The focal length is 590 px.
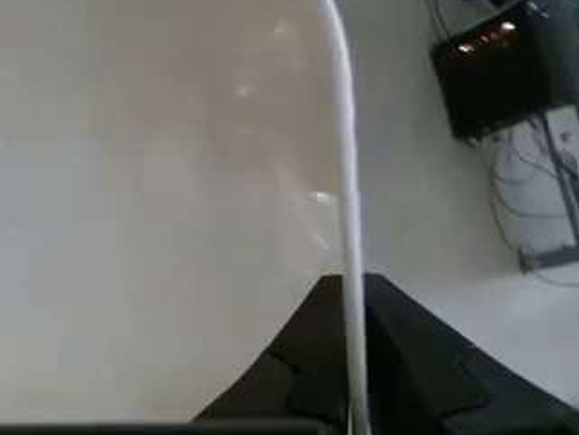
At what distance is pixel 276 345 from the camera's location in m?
0.076

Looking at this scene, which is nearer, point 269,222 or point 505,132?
point 269,222

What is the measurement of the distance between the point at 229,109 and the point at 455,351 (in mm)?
105

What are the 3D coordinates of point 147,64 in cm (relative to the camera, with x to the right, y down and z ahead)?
(-3.9, -4.3, 16.2)

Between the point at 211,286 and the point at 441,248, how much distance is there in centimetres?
233.6

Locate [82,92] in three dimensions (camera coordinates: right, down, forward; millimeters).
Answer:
(-60, -36, 170)

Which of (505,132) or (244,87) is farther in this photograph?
(505,132)

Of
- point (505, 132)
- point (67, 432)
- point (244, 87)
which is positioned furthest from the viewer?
point (505, 132)

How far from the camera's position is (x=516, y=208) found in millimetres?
2955

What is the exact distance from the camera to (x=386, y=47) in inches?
99.41

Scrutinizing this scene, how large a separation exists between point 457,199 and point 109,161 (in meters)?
2.566

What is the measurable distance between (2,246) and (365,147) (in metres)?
2.110

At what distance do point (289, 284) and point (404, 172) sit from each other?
2.280m

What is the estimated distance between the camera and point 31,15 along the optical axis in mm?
160

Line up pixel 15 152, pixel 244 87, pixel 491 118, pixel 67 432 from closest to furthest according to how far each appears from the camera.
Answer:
pixel 67 432, pixel 244 87, pixel 15 152, pixel 491 118

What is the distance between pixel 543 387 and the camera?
268.8cm

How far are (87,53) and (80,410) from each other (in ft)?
0.347

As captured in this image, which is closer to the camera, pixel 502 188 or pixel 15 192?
pixel 15 192

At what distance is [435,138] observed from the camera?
2.612m

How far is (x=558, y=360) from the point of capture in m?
2.852

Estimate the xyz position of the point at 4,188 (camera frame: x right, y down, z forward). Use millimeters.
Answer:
(-87, -9, 179)

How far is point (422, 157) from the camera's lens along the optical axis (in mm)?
2500

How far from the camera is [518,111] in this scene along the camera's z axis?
2614 millimetres
